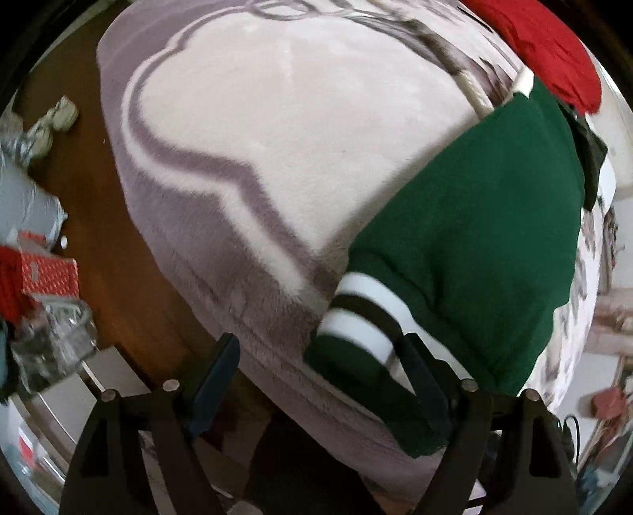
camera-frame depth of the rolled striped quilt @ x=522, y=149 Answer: Not found
